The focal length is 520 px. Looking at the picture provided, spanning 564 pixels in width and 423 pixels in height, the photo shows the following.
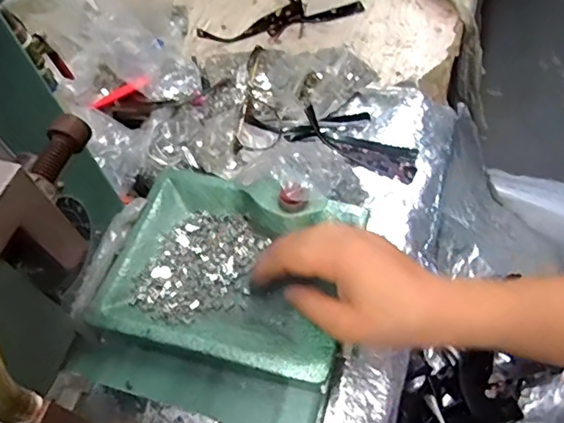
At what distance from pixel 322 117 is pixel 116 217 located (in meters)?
0.289

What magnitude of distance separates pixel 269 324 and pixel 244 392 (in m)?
0.054

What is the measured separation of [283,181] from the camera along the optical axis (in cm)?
43.8

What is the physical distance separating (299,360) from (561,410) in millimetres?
287

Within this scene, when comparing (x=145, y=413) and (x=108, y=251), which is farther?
(x=108, y=251)

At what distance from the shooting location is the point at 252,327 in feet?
1.323

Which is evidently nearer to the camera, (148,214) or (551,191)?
(148,214)

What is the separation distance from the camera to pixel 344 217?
441 millimetres

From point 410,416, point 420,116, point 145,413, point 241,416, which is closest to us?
point 145,413

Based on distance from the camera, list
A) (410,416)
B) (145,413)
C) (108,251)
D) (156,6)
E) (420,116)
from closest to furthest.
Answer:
(145,413), (108,251), (410,416), (420,116), (156,6)

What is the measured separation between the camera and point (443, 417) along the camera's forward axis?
482 millimetres

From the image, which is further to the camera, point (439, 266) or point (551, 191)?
point (551, 191)

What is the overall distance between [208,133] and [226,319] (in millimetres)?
256

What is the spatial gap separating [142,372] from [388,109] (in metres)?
0.420

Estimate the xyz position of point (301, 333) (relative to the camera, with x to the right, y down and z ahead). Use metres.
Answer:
(0.015, 0.091, 0.392)

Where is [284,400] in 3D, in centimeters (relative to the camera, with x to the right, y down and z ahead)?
(0.2, 14.1, 38.9)

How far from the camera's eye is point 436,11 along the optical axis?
0.856 metres

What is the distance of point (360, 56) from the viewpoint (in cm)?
72.0

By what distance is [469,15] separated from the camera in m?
0.857

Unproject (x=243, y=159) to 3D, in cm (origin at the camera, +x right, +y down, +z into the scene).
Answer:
(-4.3, -5.8, 58.3)

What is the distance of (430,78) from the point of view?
0.714 m

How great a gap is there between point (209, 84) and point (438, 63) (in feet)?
1.074

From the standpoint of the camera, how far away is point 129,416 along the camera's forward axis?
0.259 meters
